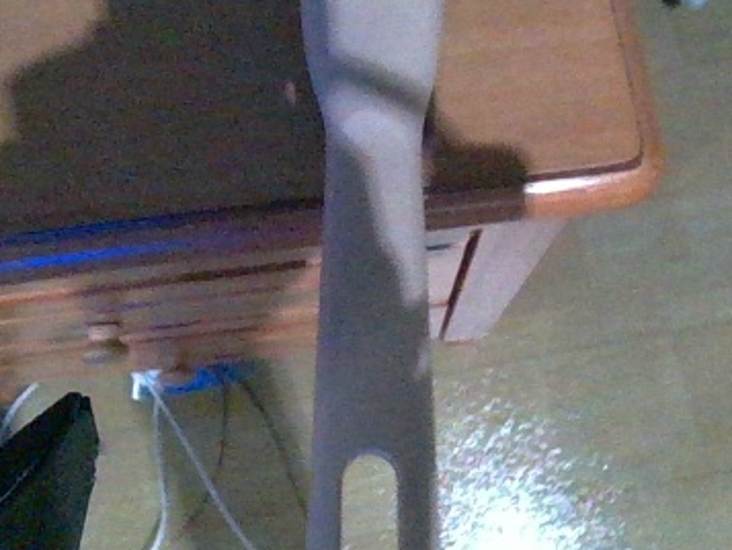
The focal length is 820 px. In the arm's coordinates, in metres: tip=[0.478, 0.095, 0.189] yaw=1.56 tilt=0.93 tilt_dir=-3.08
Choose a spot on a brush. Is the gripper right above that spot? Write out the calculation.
Brush: pixel (366, 337)
Spot straight below the gripper: (421, 487)
Offset right in the image ≈ -0.010 m
Offset up in the image ≈ 0.031 m
Image right, in the arm's axes = (cos(yaw), sin(yaw)) = (cos(1.56), sin(1.56)) = (0.011, 1.000)
Image up, in the arm's axes = (-sin(yaw), cos(yaw)) = (-1.000, 0.011)
Move = offset right × image right + offset up × image up = -0.010 × (0.011, 1.000) + 0.031 × (-1.000, 0.011) = (-0.031, -0.010) m
New position = tip + move = (0.478, 0.095) + (-0.031, -0.010) = (0.447, 0.085) m
Distance to move = √((-0.031)² + (-0.010)²) = 0.033 m
Lined up (within 0.02 m)? 0.033 ≥ 0.02, so no
